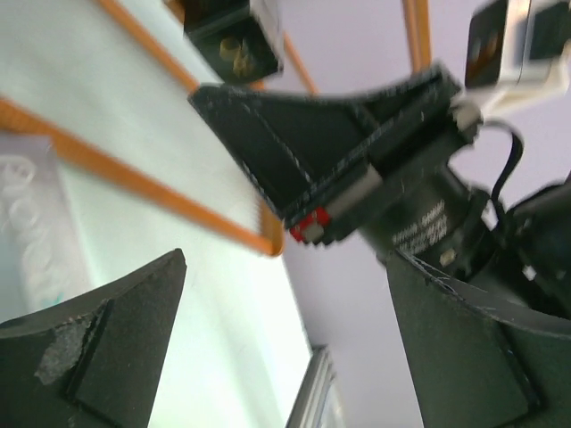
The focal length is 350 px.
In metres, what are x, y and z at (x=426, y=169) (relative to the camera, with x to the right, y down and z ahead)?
(0.056, -0.019, 0.143)

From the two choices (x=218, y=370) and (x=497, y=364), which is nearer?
(x=497, y=364)

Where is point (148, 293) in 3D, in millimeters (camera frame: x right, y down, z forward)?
(-45, 25, 112)

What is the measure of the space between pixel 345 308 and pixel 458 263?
0.601m

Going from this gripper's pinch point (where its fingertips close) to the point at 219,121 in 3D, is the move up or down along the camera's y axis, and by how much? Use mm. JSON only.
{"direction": "up", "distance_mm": 64}

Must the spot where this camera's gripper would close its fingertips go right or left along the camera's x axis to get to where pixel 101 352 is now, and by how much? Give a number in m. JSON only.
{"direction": "left", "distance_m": 0.044}

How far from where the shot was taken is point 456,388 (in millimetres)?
90

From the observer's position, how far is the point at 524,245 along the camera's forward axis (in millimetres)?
162

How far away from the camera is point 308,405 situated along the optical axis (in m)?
0.633

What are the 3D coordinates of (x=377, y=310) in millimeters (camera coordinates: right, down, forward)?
(184, 194, 718)

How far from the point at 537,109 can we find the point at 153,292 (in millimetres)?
625

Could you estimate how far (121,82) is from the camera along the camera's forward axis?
344 millimetres

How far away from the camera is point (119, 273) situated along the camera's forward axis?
1.006ft

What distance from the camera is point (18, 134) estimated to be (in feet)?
0.750

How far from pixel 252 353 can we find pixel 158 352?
40.1 centimetres

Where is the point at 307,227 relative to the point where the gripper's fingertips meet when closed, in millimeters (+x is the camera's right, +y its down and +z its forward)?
(10, -13, 8)

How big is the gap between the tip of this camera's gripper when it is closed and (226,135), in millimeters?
68

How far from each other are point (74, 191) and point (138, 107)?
12.2 cm

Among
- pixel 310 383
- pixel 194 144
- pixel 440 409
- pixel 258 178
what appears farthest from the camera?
pixel 310 383

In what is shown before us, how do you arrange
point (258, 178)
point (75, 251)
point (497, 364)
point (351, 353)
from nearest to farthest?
point (497, 364) < point (258, 178) < point (75, 251) < point (351, 353)

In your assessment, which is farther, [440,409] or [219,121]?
[219,121]

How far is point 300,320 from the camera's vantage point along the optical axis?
682 mm

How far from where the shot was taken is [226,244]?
0.478m

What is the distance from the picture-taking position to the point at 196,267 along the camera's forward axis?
16.16 inches

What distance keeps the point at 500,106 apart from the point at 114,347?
19.2 cm

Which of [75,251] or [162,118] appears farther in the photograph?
[162,118]

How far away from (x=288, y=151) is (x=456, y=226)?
0.086 meters
